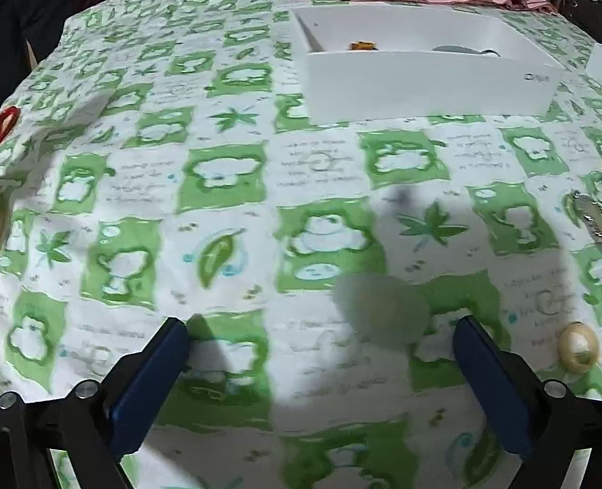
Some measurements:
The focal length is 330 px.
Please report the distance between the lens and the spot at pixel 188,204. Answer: Looks like 150 millimeters.
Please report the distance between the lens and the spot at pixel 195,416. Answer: Looks like 98 millimeters.
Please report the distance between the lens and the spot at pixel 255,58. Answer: Looks like 231 millimeters.
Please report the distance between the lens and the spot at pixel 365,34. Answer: Looks like 215 millimeters.
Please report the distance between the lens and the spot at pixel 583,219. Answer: Looks like 132 millimeters.
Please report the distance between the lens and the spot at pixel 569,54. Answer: Looks like 265 millimeters.
